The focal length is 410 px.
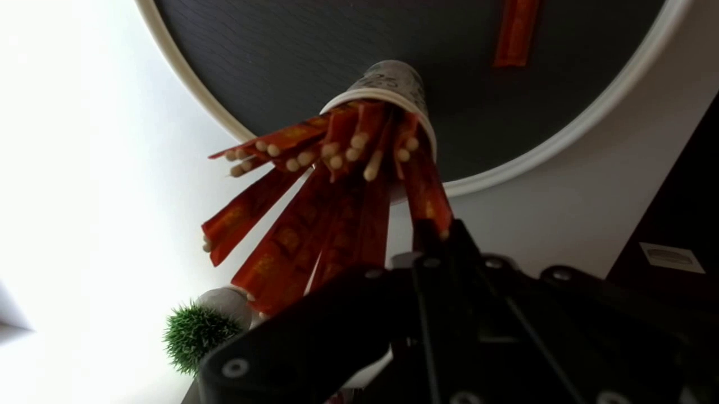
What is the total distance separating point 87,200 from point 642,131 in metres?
0.655

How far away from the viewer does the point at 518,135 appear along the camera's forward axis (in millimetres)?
385

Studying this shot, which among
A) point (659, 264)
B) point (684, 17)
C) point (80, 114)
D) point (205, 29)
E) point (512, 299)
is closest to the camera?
point (512, 299)

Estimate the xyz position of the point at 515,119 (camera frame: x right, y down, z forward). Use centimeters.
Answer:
(14.0, -7.8, 37.7)

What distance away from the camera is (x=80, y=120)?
48.2cm

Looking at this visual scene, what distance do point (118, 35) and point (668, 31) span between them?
48.5 centimetres

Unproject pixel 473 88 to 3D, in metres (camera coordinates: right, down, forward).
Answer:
(0.099, -0.103, 0.367)

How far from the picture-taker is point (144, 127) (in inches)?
18.45

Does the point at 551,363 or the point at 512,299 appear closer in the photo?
the point at 551,363

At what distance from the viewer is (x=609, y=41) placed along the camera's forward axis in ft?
1.078

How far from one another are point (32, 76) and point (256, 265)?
0.441m

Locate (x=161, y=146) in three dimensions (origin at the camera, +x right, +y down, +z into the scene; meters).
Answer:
(-0.234, -0.067, 0.479)

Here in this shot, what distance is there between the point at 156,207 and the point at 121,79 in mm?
169

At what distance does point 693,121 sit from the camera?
14.39 inches

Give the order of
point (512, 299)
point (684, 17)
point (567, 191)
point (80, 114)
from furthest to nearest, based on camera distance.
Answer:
point (80, 114) > point (567, 191) > point (684, 17) > point (512, 299)

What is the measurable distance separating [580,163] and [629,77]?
9.5cm

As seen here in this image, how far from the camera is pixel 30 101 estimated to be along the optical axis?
48.1 centimetres

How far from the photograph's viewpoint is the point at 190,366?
0.555 metres

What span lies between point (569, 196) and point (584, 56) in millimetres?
149

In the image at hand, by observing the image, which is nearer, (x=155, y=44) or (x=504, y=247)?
(x=155, y=44)

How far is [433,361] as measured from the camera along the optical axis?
79 mm

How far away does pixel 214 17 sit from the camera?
373mm

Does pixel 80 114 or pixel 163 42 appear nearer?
pixel 163 42
